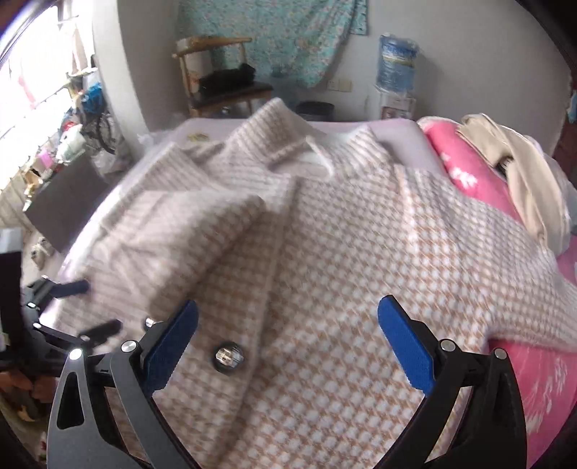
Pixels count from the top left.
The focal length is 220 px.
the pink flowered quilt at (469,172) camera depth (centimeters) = 26.7
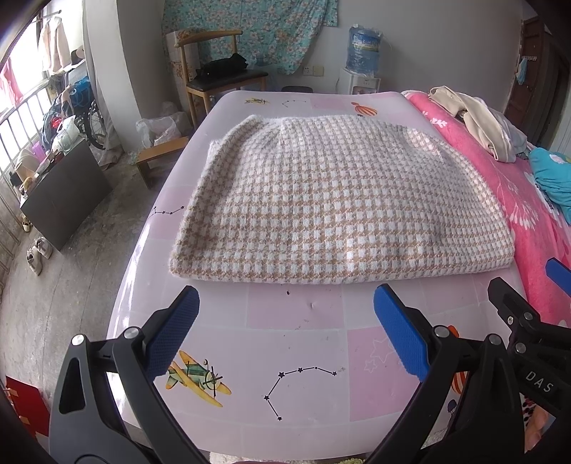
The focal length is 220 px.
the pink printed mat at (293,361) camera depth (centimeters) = 17.9
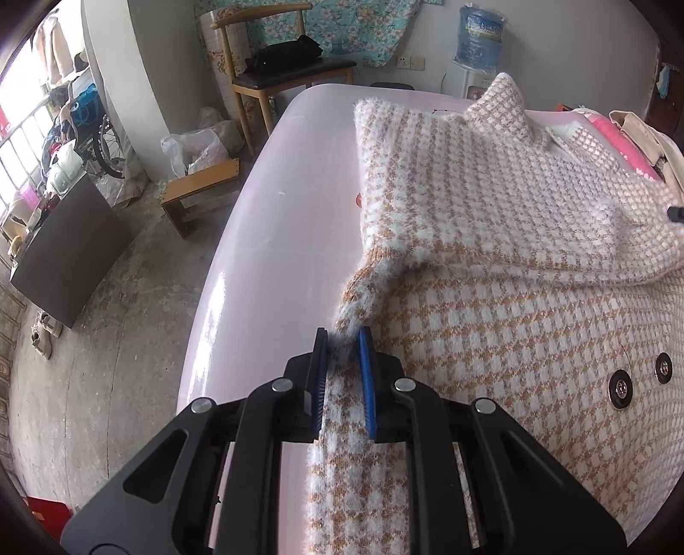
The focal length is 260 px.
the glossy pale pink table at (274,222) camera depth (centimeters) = 17.2
